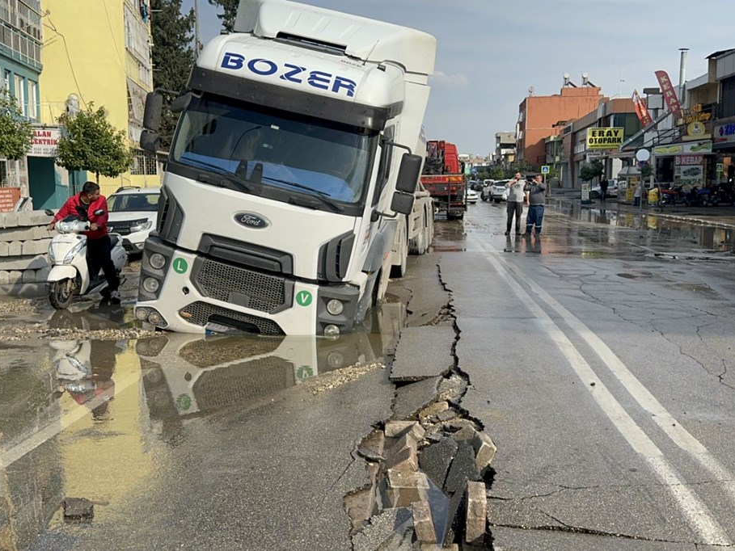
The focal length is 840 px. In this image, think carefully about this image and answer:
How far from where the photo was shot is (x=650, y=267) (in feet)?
52.9

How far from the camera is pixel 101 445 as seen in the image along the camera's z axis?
5330 millimetres

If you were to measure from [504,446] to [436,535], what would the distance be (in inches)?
52.3

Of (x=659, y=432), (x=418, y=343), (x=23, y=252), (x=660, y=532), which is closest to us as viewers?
(x=660, y=532)

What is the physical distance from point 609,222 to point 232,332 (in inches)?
1043

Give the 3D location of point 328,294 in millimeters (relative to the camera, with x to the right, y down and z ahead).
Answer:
(-403, 197, 8666)

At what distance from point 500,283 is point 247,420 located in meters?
8.08

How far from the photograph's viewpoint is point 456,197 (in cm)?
3196

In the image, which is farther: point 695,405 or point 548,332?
point 548,332

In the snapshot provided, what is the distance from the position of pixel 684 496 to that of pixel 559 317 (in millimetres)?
5711

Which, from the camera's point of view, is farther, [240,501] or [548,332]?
[548,332]

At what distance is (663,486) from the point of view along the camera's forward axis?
4.58m

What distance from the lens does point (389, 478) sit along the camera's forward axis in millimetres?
4851

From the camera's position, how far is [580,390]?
21.9 ft

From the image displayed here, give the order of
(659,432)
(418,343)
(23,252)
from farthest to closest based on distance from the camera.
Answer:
1. (23,252)
2. (418,343)
3. (659,432)

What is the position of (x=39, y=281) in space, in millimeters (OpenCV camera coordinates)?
(-5208, 96, 13164)

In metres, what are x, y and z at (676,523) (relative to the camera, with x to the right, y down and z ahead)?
(1.50, 1.21, 4.09)

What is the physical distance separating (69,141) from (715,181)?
38587mm

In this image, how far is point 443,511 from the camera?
4474 mm

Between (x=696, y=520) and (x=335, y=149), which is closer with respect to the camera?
(x=696, y=520)

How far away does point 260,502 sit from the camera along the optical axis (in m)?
4.39

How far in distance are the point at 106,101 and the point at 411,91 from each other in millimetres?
31933

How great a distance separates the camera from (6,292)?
12790mm
